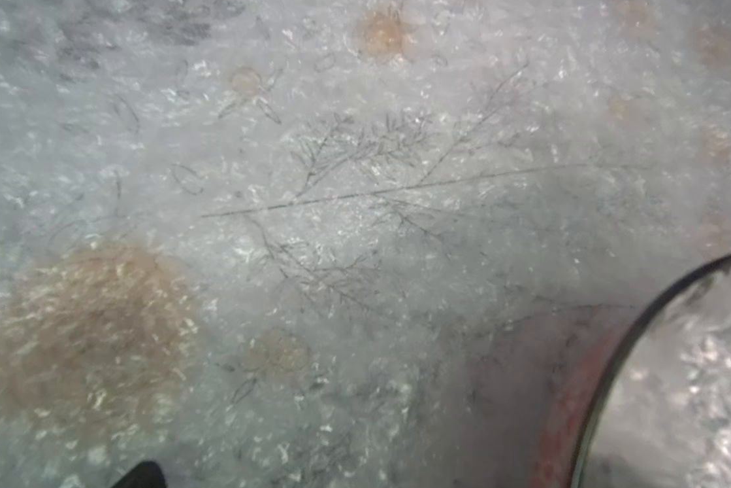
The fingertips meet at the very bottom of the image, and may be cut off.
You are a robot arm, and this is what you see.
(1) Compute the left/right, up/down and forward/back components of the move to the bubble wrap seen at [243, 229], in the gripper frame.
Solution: Left by 37 millimetres, then up by 32 millimetres, then forward by 48 millimetres.
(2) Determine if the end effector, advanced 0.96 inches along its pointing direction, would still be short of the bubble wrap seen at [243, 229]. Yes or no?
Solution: Yes.
